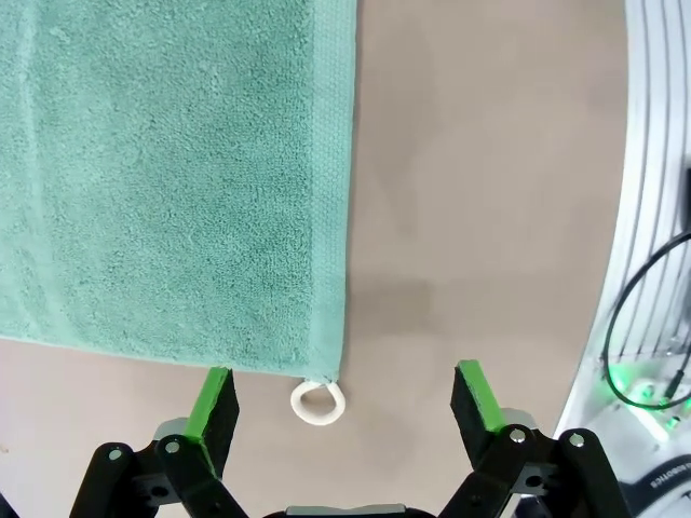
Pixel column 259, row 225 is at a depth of 17.3 cm.
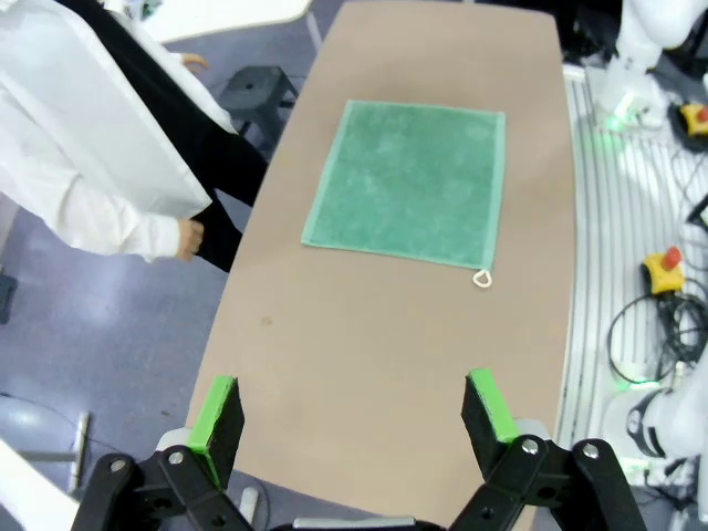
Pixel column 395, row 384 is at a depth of 60.1 cm.
